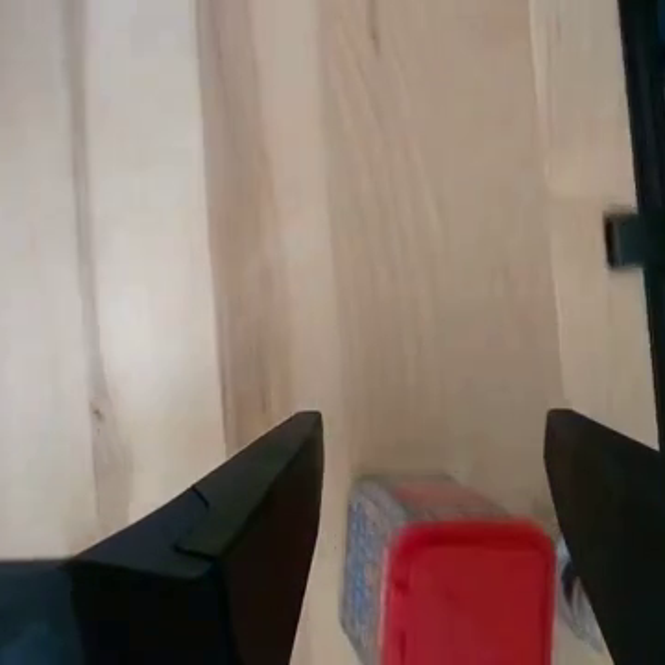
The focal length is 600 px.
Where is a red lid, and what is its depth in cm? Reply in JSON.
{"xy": [470, 569], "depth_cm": 15.8}
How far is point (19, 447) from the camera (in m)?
0.211
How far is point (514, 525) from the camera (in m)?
0.164
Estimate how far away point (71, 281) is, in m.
0.216
